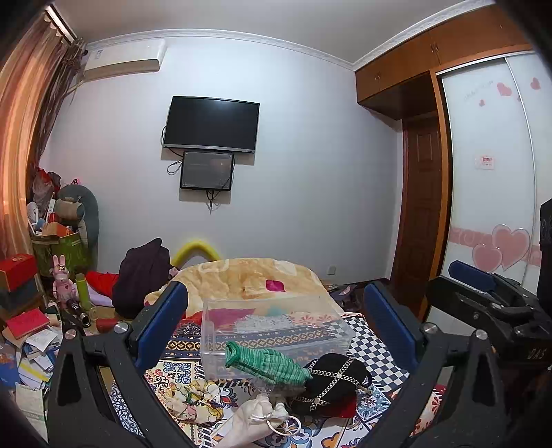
> Of the two, the TV at pixel (212, 126) and the surface at (362, 360), which is closest to the camera?
surface at (362, 360)
> Tell me the distance between the camera and the yellow quilt at pixel (248, 276). Report lengths in meters. Just the number.
0.93
> the depth at the dark garment at pixel (141, 276) (meters)? Just the number.
0.78
> What's the depth of the surface at (338, 201) in this frame (meters)? Just the number.
1.98
> Depth estimate for the surface at (206, 126), please. Report lengths in meters. Just the number.
1.46
> How far does the surface at (335, 93) lie from the point of view of this shot (meters)? Just the number.
1.84
> Report the point-to-point distance between the surface at (408, 216) and the TV at pixel (212, 126). Report lengths in meters. Just the number.
2.19
